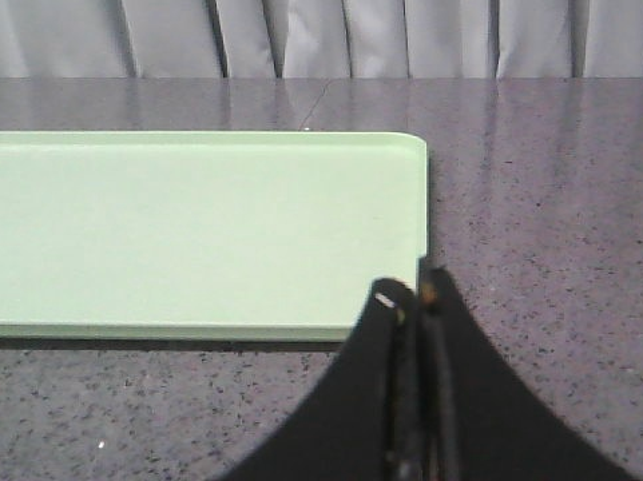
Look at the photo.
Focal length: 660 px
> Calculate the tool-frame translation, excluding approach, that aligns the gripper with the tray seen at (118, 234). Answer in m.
0.167 m left, then 0.111 m down
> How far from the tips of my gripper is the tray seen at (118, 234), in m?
0.312 m
